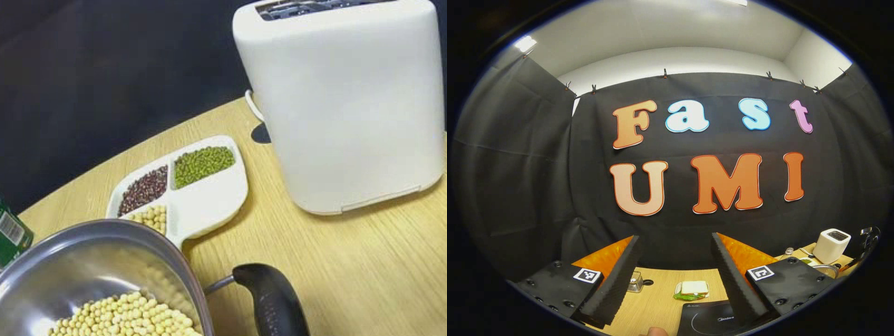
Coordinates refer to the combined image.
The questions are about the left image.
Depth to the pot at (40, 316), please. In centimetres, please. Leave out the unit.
26.0
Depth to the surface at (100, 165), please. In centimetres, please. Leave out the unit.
53.5
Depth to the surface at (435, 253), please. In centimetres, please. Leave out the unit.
18.8
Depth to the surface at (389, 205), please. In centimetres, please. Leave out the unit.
23.8
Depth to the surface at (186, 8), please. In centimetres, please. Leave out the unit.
51.6
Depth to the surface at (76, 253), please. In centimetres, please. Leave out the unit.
26.1
